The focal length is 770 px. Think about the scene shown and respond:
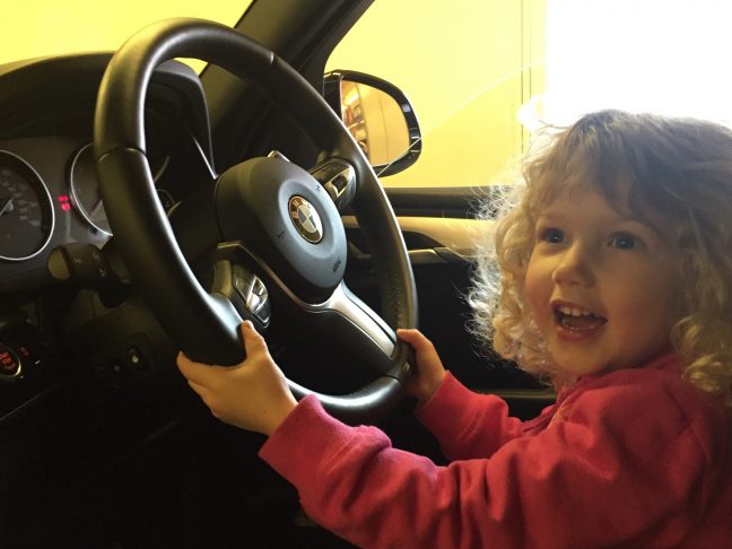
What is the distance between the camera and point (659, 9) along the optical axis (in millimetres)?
2517

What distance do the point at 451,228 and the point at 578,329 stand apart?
73cm

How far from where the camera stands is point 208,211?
0.83 metres

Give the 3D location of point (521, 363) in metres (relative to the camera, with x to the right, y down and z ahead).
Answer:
(0.20, 0.11, 0.98)

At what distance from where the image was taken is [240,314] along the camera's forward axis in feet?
2.29

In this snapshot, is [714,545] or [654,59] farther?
[654,59]

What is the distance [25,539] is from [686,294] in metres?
0.78

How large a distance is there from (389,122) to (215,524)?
74 centimetres

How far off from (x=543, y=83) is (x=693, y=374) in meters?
2.20

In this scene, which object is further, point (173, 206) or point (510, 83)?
point (510, 83)

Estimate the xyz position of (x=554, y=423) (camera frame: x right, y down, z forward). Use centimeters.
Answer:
(17, 13, 68)

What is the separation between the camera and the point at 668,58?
8.01 ft

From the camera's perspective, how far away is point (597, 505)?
61 centimetres

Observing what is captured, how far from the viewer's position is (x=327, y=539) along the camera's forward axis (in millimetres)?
1284

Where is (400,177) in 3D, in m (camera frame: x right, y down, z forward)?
(0.12, -0.34, 2.66)

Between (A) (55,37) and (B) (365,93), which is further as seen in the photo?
(A) (55,37)

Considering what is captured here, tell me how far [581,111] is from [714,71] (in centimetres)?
190

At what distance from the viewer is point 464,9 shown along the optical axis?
107 inches

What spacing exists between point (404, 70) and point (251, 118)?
1842 millimetres

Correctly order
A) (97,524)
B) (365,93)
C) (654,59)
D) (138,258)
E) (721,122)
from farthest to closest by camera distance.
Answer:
(654,59) → (365,93) → (97,524) → (721,122) → (138,258)

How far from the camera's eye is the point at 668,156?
0.72m

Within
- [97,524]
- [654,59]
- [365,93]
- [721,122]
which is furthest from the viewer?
[654,59]

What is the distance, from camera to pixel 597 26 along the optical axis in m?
2.61
